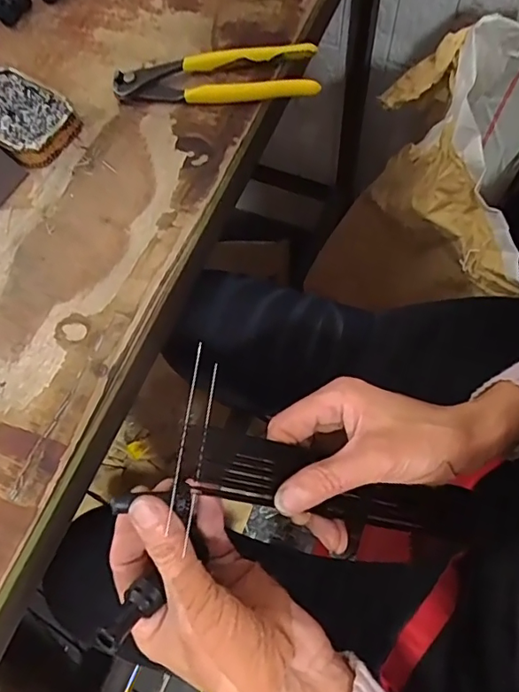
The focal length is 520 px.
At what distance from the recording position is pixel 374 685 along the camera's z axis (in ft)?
0.836

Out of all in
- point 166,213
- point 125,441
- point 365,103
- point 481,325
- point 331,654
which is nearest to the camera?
point 331,654

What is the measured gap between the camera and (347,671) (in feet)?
0.825

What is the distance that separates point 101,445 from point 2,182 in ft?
0.709

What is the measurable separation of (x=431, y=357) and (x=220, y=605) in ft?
0.959

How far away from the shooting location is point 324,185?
102.5 centimetres

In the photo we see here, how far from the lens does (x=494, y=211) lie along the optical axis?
1.529ft

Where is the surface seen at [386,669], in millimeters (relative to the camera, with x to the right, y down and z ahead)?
(87, 221, 344)

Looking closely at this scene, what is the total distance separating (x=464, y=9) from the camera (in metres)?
0.646

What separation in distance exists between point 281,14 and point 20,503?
437mm

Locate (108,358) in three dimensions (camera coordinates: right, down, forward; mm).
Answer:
(-102, 9, 351)

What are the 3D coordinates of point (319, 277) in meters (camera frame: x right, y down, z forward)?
(0.088, -0.101, 0.761)

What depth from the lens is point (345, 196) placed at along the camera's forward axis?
40.32 inches

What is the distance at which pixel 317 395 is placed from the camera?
29.9 cm

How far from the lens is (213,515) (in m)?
0.286

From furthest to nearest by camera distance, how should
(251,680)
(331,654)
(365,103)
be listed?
(365,103), (331,654), (251,680)

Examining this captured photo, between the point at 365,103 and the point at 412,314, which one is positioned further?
the point at 365,103

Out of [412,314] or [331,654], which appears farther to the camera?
[412,314]

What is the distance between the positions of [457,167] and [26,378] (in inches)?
16.30

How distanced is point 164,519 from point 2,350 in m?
0.190

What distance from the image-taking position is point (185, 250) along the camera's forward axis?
0.384 meters

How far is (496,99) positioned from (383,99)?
0.894 feet
